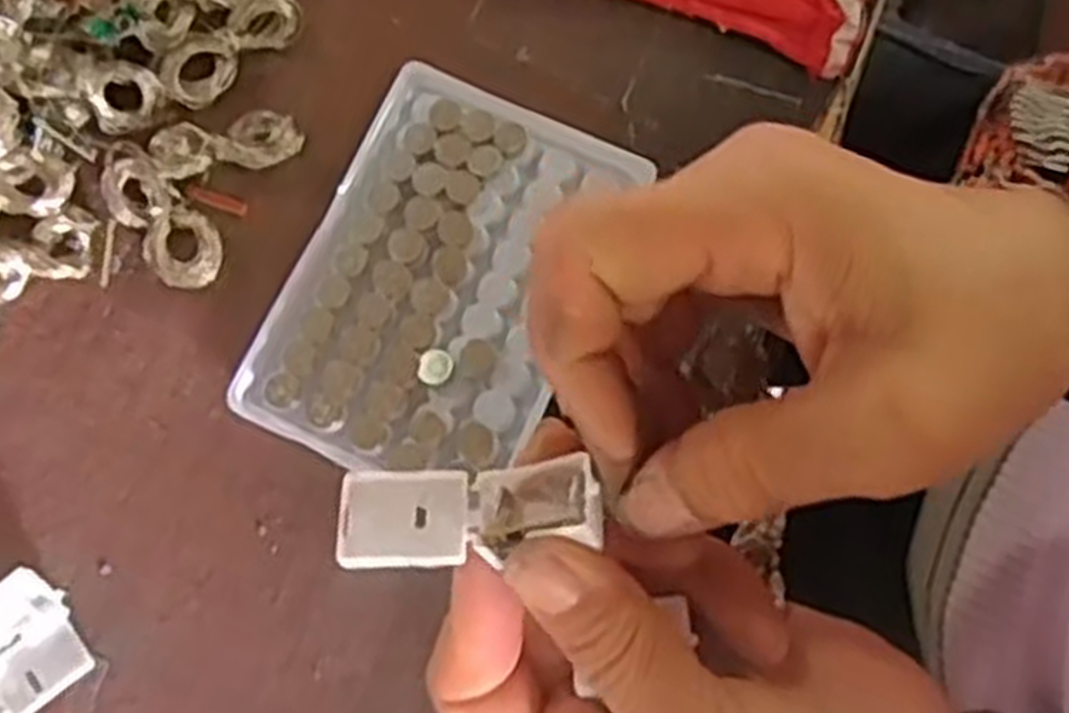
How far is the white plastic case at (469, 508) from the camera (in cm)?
24.5
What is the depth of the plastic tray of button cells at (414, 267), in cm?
37.2
